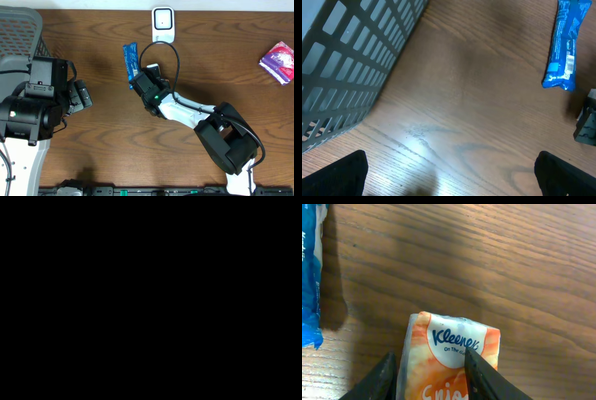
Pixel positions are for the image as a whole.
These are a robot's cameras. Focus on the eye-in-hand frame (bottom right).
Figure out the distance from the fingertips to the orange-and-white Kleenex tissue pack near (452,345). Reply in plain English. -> The gap from the gripper tips to the orange-and-white Kleenex tissue pack near (452,345) is around 0.018 metres.
